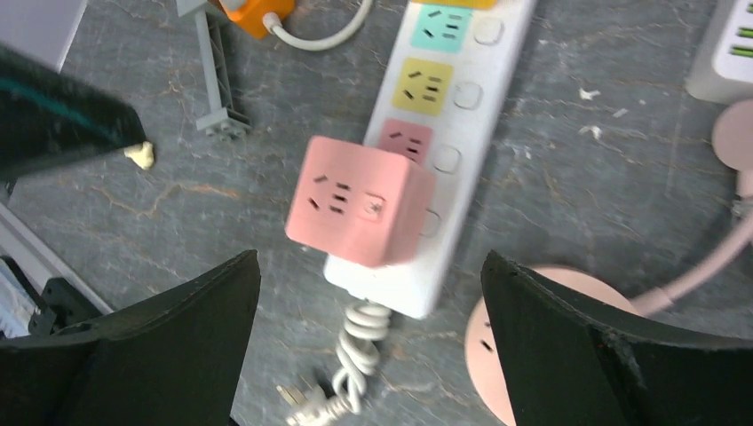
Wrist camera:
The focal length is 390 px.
**Question:** Seen from the camera, in which direction would pushing the pink plug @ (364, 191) sideways never bring it nearer to the round pink socket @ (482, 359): right or left?
Options: right | left
**Answer:** left

**Question:** To wedge a folded napkin into the gap between the pink plug and the round pink socket, which side of the pink plug should it go against, from the camera's view: right or left?
Options: right | left
**Answer:** right

**Question:** Reading the image line by line, starting at the top like a page of text, which of the round pink socket or the white power strip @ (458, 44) comes later?
Options: the white power strip | the round pink socket
**Answer:** the round pink socket

